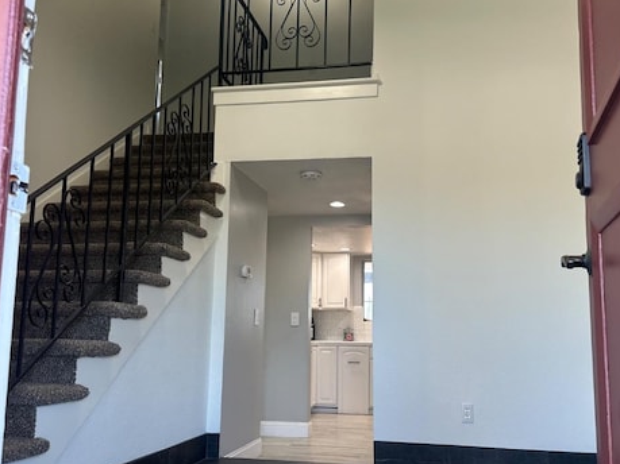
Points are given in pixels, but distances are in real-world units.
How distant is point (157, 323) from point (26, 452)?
1.09 metres

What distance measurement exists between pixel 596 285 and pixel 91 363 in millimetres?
2147

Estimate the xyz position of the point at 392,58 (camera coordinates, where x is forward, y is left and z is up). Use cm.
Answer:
(383, -56, 116)

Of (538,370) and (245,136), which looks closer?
(538,370)

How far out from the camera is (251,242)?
4.37m

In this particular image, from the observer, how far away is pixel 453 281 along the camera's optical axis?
11.5 ft

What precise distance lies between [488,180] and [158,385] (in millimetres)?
2324

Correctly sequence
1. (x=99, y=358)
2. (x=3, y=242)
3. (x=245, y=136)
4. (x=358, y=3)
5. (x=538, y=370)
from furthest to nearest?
(x=358, y=3) → (x=245, y=136) → (x=538, y=370) → (x=99, y=358) → (x=3, y=242)

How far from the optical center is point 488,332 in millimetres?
3403

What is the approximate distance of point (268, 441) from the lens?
17.2 feet

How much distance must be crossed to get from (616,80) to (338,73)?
5.96 m

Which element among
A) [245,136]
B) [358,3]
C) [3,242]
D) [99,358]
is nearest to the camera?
[3,242]

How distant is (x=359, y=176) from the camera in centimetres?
420

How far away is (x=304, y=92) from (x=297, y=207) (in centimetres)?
158

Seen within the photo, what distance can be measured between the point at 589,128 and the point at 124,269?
2354mm

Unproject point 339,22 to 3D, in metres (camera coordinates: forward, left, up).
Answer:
(6.58, -0.35, 2.40)

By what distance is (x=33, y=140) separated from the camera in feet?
12.3

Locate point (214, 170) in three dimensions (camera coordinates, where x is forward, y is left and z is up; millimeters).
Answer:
(4008, 667, 427)

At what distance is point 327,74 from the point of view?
21.8 ft

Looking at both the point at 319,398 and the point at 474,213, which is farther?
the point at 319,398

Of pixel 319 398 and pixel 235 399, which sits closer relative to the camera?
pixel 235 399

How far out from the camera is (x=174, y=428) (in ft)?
10.8

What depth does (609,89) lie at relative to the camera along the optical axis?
0.92m
